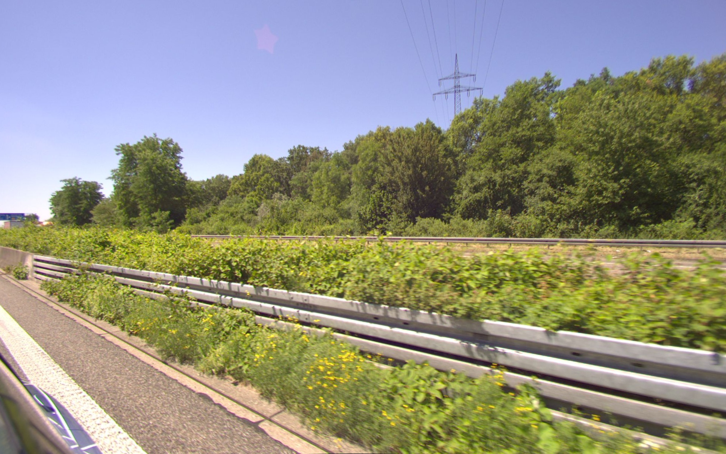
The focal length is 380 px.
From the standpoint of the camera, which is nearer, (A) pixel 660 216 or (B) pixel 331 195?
(A) pixel 660 216

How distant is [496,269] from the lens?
156 inches

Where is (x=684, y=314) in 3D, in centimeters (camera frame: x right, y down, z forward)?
(197, 52, 226)

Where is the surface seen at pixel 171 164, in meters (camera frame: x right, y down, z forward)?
(-32.77, -10.48, 66.54)

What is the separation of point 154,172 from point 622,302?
6994 cm

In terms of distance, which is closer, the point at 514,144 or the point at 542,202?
the point at 542,202

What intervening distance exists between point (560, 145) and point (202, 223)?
54013mm

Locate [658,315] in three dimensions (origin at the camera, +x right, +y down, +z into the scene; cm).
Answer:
(190, 55, 237)

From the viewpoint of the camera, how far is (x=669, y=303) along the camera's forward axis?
264cm

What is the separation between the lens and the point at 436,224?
28.6 metres

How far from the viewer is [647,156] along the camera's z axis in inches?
787

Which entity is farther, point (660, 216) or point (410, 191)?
point (410, 191)

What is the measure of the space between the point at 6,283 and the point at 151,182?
190ft

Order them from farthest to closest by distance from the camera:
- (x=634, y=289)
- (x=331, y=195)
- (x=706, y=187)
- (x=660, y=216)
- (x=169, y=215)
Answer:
(x=169, y=215) → (x=331, y=195) → (x=660, y=216) → (x=706, y=187) → (x=634, y=289)

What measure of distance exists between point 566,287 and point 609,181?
20.9m

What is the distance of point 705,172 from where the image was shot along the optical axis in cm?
1917

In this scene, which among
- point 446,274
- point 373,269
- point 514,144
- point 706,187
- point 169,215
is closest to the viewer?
point 446,274

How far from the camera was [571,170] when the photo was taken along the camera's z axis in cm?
2390

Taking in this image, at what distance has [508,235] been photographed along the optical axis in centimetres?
2410

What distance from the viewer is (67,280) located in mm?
8220

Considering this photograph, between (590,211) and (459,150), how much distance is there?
1582 cm

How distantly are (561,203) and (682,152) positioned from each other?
28.6ft

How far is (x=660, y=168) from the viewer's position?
19724 mm
